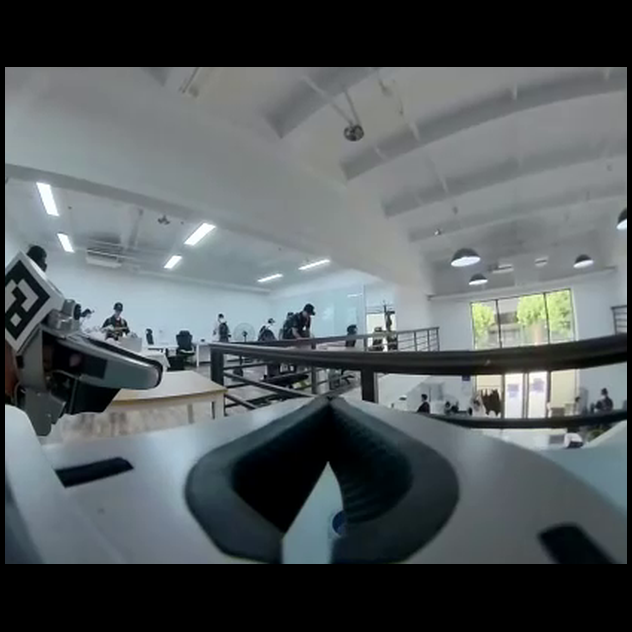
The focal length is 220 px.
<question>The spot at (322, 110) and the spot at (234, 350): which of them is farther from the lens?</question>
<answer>the spot at (322, 110)</answer>
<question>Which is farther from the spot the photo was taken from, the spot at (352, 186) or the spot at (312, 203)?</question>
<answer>the spot at (352, 186)</answer>
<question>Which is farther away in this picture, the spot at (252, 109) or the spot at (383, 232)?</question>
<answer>the spot at (383, 232)</answer>
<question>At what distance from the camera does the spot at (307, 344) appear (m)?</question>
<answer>about 2.68m</answer>
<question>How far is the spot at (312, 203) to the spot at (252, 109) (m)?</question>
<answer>about 1.40m</answer>
